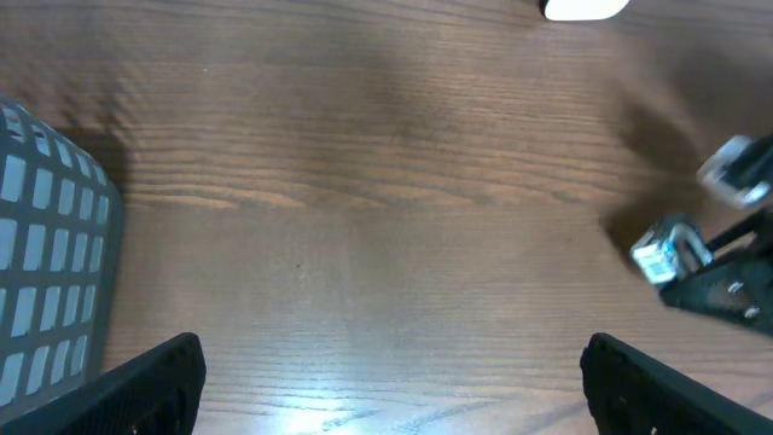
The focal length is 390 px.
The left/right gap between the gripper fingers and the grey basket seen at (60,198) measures two hundred ten millimetres left.
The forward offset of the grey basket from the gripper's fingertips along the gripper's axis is one hundred fifty-seven millimetres.
